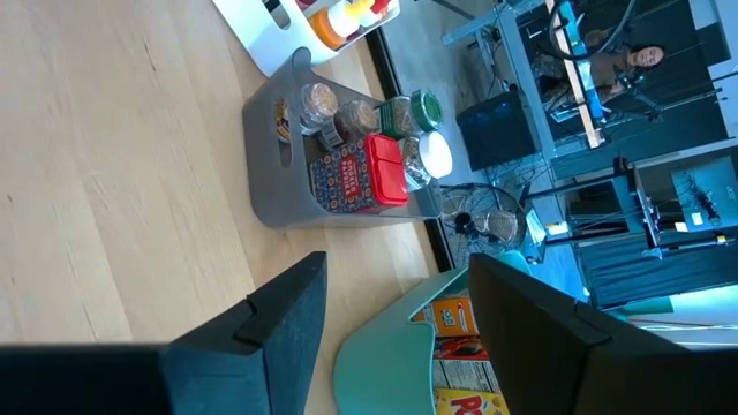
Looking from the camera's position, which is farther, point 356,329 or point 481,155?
point 481,155

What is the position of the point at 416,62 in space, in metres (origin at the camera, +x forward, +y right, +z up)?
(2.551, 0.339, 0.972)

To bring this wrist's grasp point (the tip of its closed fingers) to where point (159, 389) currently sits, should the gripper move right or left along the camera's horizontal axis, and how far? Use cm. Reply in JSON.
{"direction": "left", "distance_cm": 3.0}

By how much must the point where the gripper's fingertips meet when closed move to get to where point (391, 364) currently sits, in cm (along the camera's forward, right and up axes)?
(18.4, 0.8, -10.6)

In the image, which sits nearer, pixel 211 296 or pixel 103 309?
pixel 103 309

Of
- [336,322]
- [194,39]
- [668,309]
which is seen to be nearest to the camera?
[194,39]

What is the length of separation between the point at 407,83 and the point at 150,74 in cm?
223.1

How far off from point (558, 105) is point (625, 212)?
99.7 cm

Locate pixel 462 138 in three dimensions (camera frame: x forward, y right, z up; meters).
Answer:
(2.831, 0.724, 0.502)

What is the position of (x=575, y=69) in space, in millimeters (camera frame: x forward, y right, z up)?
(2609, 1465, 951)

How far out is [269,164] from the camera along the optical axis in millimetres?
306

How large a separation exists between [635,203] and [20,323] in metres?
3.479

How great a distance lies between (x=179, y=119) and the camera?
0.291 meters

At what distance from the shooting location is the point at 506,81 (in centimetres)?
315.6

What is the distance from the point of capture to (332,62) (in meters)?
0.460

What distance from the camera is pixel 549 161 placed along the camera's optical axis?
3136 millimetres

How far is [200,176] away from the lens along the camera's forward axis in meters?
0.293

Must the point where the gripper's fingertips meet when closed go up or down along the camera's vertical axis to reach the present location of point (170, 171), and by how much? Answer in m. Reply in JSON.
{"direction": "up", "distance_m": 0.044}

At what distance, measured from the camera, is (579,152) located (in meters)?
2.930

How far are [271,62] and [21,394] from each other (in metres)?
0.365

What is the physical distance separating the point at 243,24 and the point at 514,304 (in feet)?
1.178

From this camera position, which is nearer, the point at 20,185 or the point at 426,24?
the point at 20,185

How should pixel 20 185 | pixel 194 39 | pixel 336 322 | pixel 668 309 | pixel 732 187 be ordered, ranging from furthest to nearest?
pixel 668 309 > pixel 732 187 > pixel 336 322 > pixel 194 39 > pixel 20 185

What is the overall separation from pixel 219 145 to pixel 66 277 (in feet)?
0.471

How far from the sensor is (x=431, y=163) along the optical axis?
0.368 metres

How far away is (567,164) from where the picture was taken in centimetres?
331.9

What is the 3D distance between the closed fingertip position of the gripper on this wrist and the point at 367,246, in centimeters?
32.2
